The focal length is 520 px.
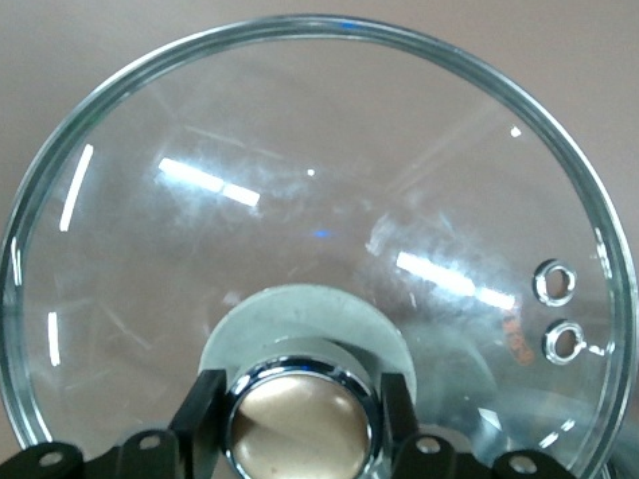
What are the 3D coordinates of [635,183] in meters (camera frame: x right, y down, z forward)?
(0.228, -0.040, 0.365)

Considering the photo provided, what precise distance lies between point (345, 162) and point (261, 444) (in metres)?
0.116

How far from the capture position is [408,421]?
0.131 meters

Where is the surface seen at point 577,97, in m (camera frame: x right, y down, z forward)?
(0.184, -0.101, 0.361)

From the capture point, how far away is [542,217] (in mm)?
206

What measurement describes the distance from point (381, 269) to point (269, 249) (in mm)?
47

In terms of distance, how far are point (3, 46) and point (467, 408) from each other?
1.367 ft

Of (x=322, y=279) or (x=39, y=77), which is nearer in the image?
(x=322, y=279)

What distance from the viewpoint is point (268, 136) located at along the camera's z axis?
208 millimetres

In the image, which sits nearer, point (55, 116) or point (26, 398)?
point (26, 398)

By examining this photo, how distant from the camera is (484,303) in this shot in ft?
0.709

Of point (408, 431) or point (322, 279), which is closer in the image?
point (408, 431)

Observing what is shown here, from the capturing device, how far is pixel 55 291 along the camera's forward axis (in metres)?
0.213

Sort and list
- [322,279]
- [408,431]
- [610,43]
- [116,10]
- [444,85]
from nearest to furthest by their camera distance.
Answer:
[408,431], [444,85], [322,279], [610,43], [116,10]

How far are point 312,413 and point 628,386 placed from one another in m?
0.132

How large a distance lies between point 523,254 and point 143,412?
0.174 meters

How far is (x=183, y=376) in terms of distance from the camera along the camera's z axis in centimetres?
22.2

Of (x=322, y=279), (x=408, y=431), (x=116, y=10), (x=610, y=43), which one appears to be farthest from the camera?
(x=116, y=10)

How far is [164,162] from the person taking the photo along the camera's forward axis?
204 millimetres

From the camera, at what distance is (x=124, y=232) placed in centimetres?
21.1

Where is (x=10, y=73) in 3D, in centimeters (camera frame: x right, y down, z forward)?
(-23.9, -12.8, 40.2)

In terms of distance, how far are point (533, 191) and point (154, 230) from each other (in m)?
0.152

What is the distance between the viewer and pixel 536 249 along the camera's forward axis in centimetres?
21.3
